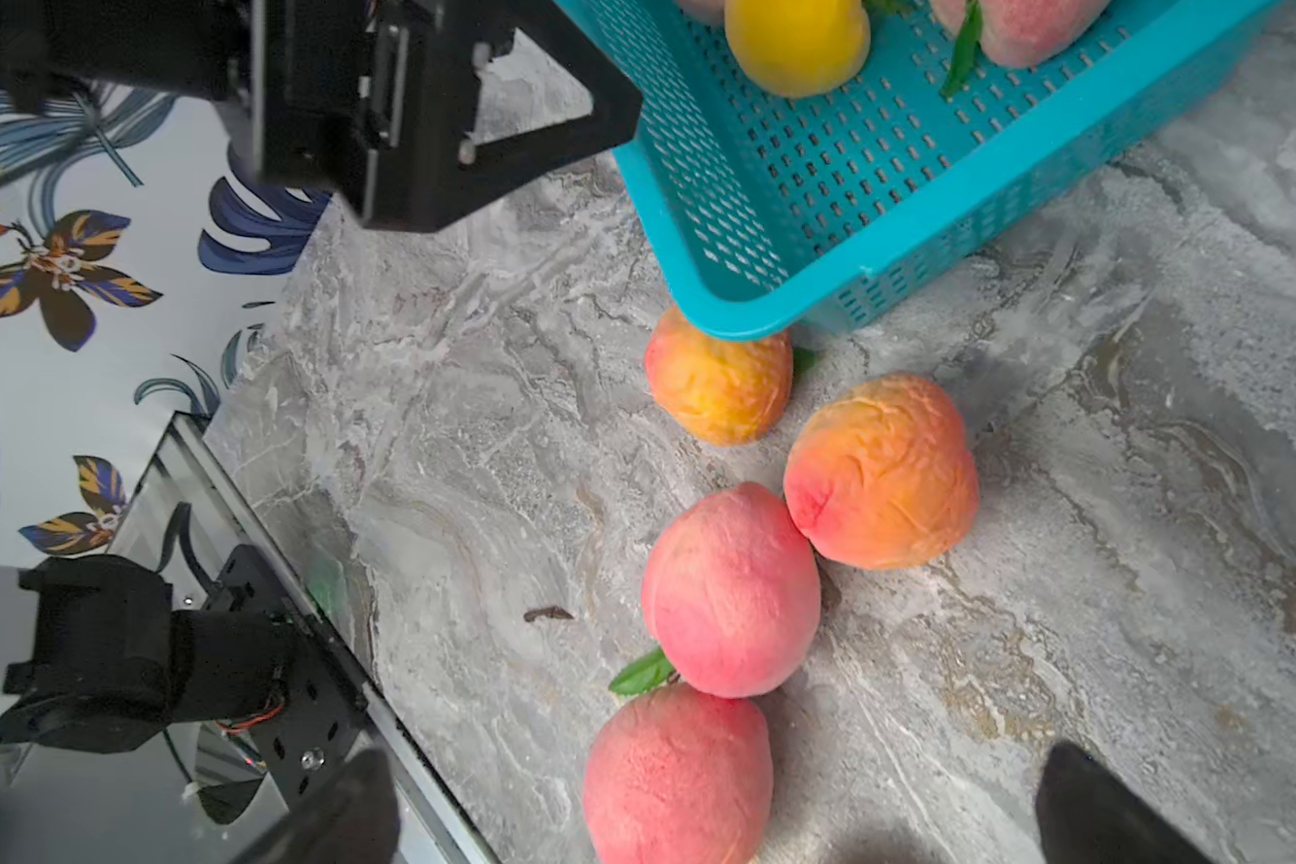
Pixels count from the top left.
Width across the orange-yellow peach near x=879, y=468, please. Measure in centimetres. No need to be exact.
I'd put it at 7 cm.
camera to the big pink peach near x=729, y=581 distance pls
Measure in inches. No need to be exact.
Looks like 9 in.
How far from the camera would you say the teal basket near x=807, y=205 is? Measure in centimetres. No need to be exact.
That's 35 cm.
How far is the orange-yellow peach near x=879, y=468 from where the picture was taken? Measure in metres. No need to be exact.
The depth is 0.23 m.
